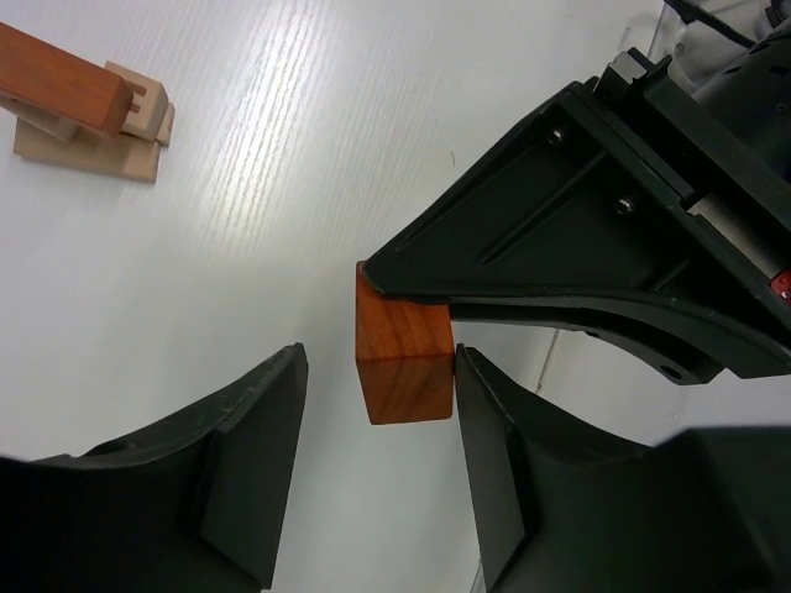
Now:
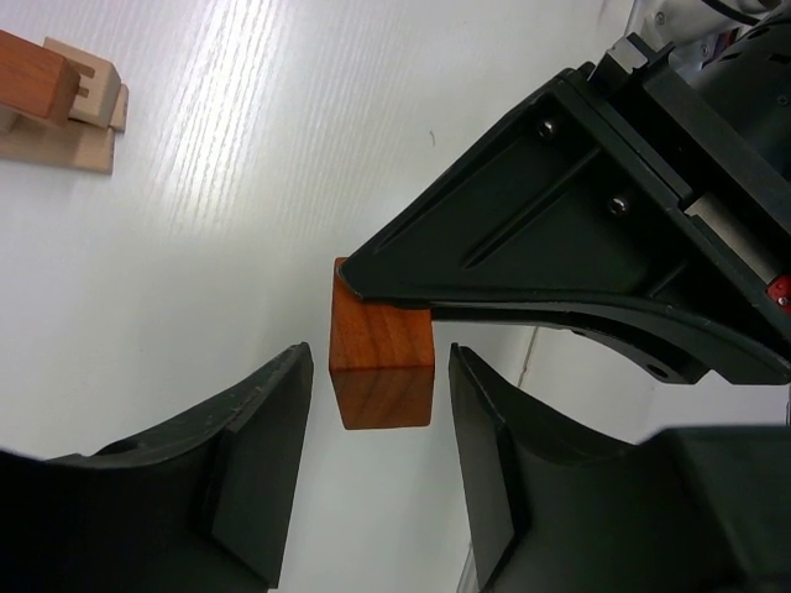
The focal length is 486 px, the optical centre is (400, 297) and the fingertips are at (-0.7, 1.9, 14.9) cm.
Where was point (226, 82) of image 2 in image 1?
[262, 103]
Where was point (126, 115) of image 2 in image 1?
[171, 130]
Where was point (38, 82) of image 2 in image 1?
[97, 98]
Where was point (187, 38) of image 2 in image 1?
[229, 64]
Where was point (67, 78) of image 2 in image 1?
[122, 95]
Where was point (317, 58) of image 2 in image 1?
[346, 83]
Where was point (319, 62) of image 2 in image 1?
[348, 86]
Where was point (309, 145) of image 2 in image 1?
[335, 162]
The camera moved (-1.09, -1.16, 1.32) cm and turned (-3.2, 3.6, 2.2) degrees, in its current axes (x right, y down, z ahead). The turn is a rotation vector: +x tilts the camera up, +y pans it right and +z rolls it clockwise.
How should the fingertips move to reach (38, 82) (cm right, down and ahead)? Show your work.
Match in image 1: (97, 98)
Lens distortion: small
Without the rotation = (97, 98) rotated by (3.2, -3.6, -2.2) degrees = (36, 69)
Shift in y = 69 − 82 = -13 px
Pixels from centre = 69 − 297 = -228 px
Depth = (focal length × move down − pixels from centre × move ahead) / shift = (486 × (-1.16) − (-228) × 1.32) / (-13) = (-563.76 − (-300.96)) / (-13) = -262.8 / (-13) = 20.2 cm
Right of the camera ≈ -15.2 cm
Down from the camera ≈ -9.1 cm
From the fingertips = (right, down, depth) − fingertips = (-15.2, -9.1, 20.2) − (-0.7, 1.9, 14.9) = (-14.5, -11.0, 5.3) cm
Is that point where the fingertips would close? no
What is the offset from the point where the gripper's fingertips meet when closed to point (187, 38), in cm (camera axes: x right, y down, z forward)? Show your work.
Match in image 1: (229, 64)
Lens distortion: small
Without the rotation = (229, 64) rotated by (3.2, -3.6, -2.2) degrees = (178, 31)
Shift in x = 178 − 187 = -9 px, too small to triangulate
Estimated depth ≈ 29.4 cm
Right of the camera ≈ -13.1 cm
Down from the camera ≈ -15.8 cm
From the fingertips = (right, down, depth) − fingertips = (-13.1, -15.8, 29.4) − (-0.7, 1.9, 14.9) = (-12.4, -17.7, 14.5) cm
Is that point where the fingertips would close? no
